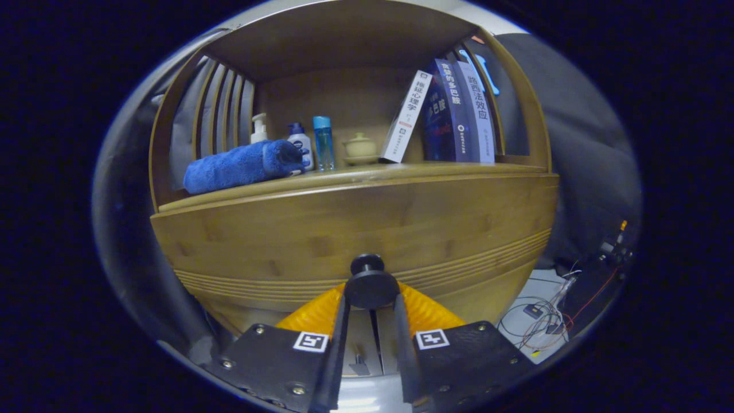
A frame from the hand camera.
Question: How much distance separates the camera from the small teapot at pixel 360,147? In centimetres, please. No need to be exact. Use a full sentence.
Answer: From where the picture was taken, the small teapot at pixel 360,147 is about 37cm away.

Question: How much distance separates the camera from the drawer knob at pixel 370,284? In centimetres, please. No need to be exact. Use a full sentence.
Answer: From where the picture was taken, the drawer knob at pixel 370,284 is about 12cm away.

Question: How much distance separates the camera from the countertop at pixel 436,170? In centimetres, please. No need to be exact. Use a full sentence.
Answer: From where the picture was taken, the countertop at pixel 436,170 is about 14cm away.

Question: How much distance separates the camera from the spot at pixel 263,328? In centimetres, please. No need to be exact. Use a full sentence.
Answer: From where the picture was taken, the spot at pixel 263,328 is about 6cm away.

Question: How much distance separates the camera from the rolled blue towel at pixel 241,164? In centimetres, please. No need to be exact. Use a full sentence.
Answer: From where the picture was taken, the rolled blue towel at pixel 241,164 is about 17cm away.

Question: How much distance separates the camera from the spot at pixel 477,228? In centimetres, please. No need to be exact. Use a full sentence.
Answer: From where the picture was taken, the spot at pixel 477,228 is about 16cm away.

